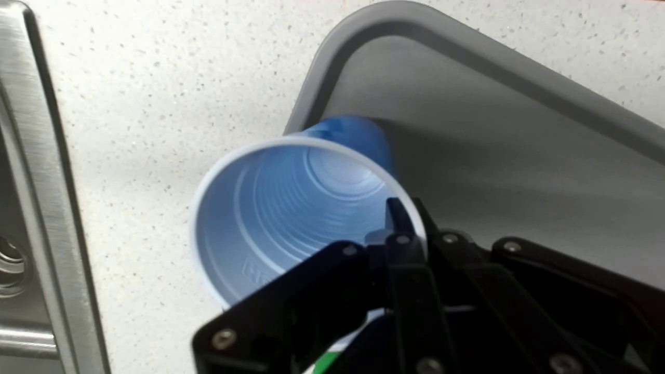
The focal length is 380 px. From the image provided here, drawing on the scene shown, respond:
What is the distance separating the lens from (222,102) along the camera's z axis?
26.9 cm

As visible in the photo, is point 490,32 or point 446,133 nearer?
point 490,32

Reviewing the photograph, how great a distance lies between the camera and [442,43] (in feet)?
0.803

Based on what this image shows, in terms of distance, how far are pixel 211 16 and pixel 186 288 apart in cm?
22.8

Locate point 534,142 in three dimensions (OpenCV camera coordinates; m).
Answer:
(0.146, -0.030, 0.278)

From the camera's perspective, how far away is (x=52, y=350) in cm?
50.1

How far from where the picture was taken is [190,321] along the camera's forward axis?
13.96 inches

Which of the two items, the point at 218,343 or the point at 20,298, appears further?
the point at 20,298

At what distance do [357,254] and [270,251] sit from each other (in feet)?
0.276

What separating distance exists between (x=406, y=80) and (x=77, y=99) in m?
0.232

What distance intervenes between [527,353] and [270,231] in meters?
0.143

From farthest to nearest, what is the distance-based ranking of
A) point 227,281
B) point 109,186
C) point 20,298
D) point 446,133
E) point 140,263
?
point 20,298, point 140,263, point 109,186, point 446,133, point 227,281

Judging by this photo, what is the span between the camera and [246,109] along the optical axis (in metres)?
0.271

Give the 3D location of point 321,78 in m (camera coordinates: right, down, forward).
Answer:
(-0.010, -0.067, 0.246)

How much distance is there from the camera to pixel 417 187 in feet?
0.963

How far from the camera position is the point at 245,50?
25.5 centimetres

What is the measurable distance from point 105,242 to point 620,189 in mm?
416

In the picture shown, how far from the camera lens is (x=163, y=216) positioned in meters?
0.308

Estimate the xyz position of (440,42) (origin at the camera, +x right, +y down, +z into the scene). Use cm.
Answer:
(6.7, -9.0, 24.4)

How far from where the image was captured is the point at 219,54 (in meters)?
0.256

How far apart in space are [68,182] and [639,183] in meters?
0.440

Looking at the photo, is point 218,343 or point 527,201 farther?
point 527,201

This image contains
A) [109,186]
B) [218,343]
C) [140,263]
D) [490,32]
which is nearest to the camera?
[218,343]
